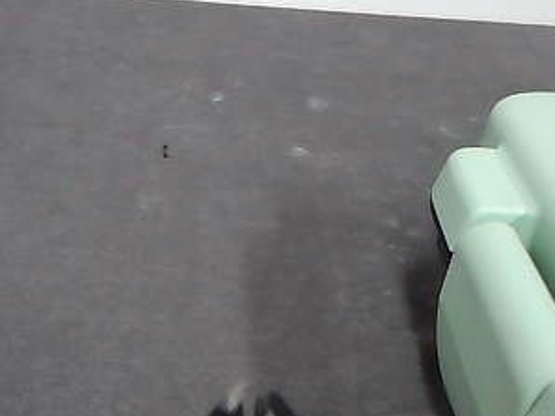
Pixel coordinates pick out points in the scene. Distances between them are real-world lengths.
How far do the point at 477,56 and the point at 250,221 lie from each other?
1.006 ft

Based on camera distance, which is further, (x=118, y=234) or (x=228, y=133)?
(x=228, y=133)

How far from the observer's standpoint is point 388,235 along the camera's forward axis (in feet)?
1.343

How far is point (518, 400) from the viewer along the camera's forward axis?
22.5 cm

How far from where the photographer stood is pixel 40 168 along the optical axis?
1.420ft

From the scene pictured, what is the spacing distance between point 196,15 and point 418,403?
43.6 cm

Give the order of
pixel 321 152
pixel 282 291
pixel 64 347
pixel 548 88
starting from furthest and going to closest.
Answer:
pixel 548 88 > pixel 321 152 > pixel 282 291 > pixel 64 347

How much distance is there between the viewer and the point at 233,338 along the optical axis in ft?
1.088

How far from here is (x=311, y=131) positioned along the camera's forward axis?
503mm

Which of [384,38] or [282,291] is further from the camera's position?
[384,38]

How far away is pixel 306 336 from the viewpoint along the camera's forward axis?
33.7 cm

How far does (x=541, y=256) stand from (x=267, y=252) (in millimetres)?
144

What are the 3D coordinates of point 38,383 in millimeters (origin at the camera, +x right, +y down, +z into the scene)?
(-86, 63, 300)

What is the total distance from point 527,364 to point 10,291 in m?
0.211

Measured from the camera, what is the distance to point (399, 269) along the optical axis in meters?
0.385

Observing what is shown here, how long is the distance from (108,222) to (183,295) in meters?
0.066

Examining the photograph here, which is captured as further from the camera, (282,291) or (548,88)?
(548,88)

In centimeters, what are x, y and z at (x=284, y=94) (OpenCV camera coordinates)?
(0.4, -7.3, 54.7)

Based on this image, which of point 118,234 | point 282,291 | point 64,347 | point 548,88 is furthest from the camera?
point 548,88

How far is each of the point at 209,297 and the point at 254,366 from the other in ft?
0.149

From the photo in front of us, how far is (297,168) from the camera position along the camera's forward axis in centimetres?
46.0

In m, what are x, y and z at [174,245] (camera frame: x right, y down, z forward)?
(-0.047, 0.017, 0.383)

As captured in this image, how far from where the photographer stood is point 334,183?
45.0cm
